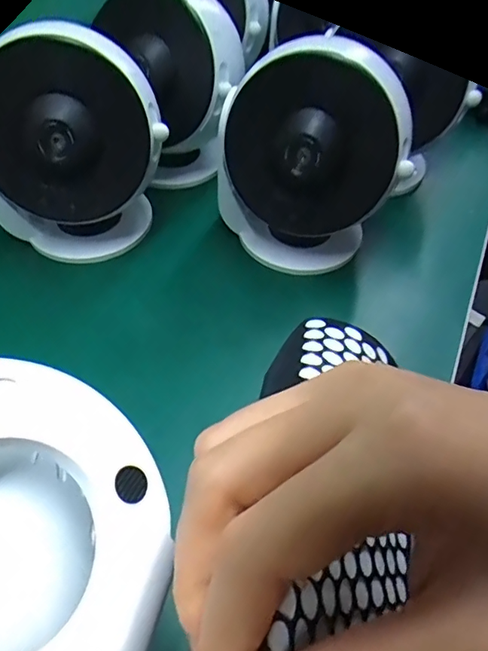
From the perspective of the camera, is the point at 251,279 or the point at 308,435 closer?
the point at 308,435

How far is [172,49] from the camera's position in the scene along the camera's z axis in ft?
1.051

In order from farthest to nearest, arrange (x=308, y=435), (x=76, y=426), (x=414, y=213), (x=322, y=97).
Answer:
(x=414, y=213), (x=322, y=97), (x=76, y=426), (x=308, y=435)

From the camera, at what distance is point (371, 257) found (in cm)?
50.5

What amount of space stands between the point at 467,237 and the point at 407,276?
0.093 metres

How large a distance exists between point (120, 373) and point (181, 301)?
7.2cm

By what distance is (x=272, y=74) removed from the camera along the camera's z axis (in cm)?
26.0

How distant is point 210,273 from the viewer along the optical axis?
1.161ft

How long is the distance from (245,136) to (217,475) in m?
0.222

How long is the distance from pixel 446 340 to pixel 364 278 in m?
0.109

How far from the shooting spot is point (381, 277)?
50.4cm

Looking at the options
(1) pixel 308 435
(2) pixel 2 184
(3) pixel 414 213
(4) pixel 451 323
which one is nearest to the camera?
(1) pixel 308 435

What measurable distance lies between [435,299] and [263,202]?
25.7 centimetres

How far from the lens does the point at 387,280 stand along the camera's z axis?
1.641 feet

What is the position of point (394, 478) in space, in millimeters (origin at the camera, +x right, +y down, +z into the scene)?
(27, 27, 89)

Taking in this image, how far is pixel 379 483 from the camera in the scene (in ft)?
0.293

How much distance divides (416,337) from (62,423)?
19.04 inches

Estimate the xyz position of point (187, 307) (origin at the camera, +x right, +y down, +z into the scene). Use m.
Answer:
(-0.041, -0.013, 0.362)

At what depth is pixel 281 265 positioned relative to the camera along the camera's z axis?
33.0cm

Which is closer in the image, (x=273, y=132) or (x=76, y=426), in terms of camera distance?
(x=76, y=426)

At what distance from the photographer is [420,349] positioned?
1.839 ft

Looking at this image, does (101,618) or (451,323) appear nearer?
(101,618)

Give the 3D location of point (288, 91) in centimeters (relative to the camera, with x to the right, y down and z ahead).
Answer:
(2.4, -12.3, 26.2)
